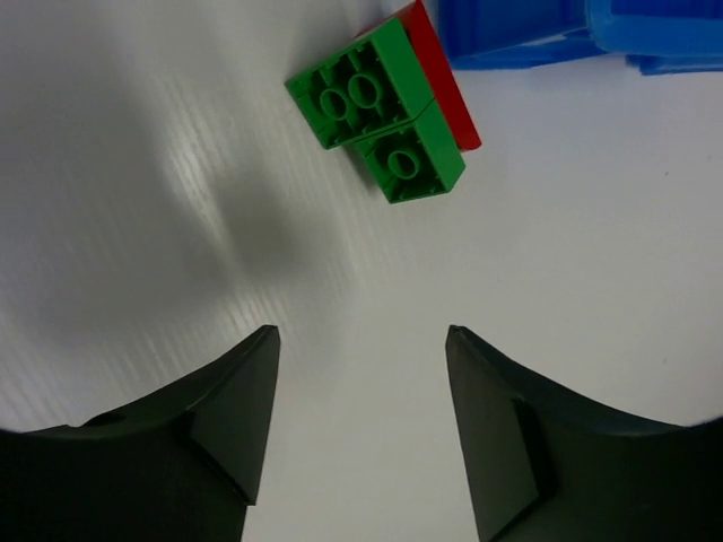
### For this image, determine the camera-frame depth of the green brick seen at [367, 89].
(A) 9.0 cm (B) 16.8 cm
(B)

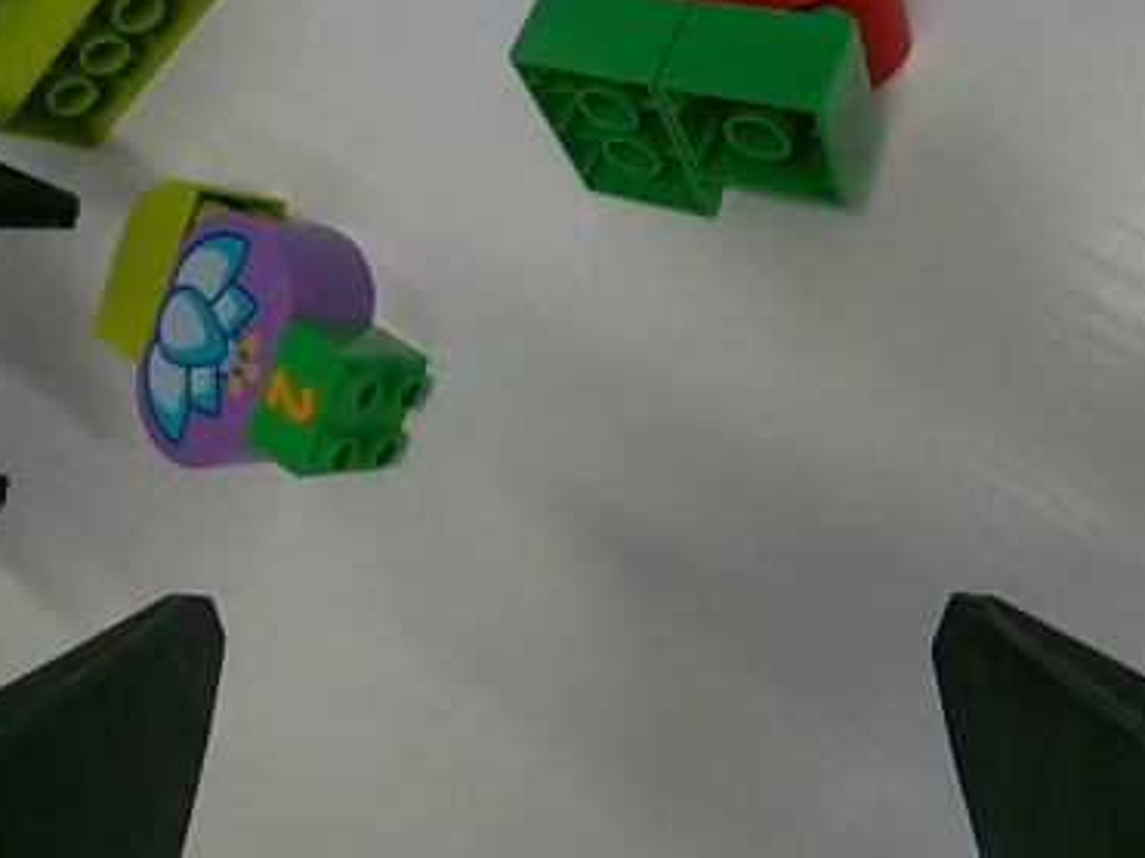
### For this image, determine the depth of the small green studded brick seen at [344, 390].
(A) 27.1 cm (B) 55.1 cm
(A)

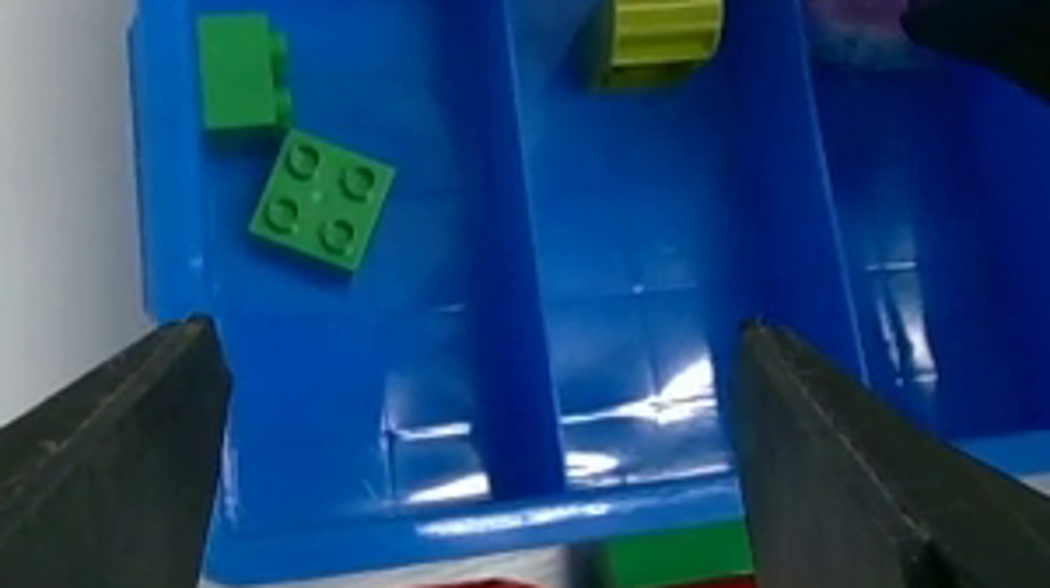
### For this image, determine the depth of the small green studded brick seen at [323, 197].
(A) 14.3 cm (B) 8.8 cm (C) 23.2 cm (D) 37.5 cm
(D)

